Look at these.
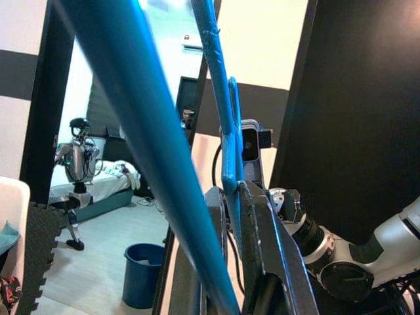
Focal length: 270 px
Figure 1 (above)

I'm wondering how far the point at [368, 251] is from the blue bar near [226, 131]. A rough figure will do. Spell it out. Thirty-five centimetres
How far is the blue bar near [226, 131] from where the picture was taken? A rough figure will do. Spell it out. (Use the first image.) Eleven centimetres
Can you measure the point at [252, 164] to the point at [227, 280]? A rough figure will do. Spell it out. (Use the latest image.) Twenty-five centimetres
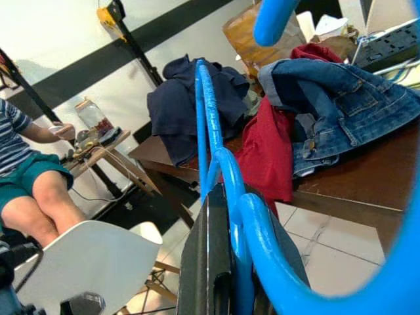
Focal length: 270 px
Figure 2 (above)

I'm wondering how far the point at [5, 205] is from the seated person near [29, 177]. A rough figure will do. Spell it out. Fifteen centimetres
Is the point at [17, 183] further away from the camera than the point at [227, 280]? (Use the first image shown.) Yep
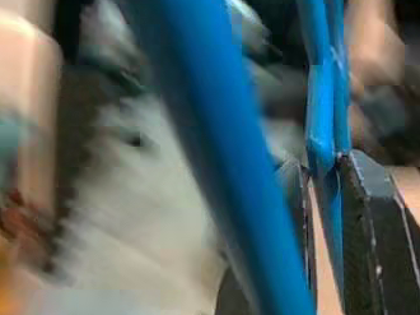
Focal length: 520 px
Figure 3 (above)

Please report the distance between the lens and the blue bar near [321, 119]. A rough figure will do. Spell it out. Eleven centimetres
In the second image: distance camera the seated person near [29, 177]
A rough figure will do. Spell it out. One hundred thirteen centimetres
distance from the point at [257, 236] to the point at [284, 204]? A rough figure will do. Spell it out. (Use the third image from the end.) Twenty-five centimetres
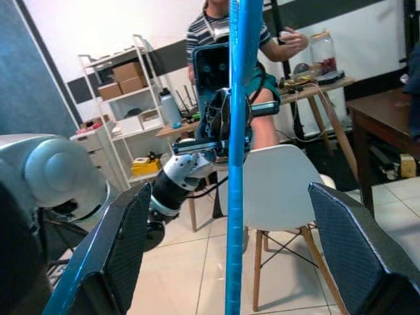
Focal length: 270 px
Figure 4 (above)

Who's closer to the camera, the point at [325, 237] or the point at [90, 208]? The point at [325, 237]
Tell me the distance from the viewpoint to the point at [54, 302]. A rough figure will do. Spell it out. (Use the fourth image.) Six centimetres
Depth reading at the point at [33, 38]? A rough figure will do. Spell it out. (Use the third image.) Eighty-nine centimetres
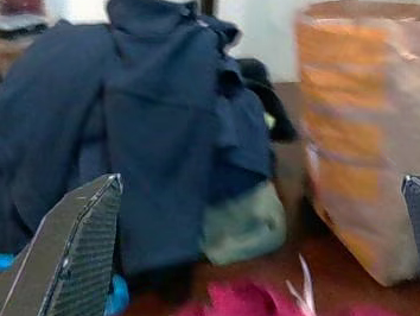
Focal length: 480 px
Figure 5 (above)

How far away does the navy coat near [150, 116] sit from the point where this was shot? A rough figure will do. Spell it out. Forty-seven centimetres
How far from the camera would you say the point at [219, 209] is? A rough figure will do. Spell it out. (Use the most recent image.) Forty-seven centimetres
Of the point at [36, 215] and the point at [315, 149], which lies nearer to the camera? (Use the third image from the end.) The point at [315, 149]
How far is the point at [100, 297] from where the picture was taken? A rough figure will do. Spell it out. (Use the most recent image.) Nine centimetres
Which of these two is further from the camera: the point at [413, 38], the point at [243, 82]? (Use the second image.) The point at [243, 82]
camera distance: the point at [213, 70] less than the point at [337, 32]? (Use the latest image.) Nope
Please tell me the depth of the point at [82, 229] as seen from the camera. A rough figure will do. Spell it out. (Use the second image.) Seventy-one centimetres
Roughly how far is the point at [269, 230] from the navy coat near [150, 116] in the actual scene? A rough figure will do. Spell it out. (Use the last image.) Seventeen centimetres
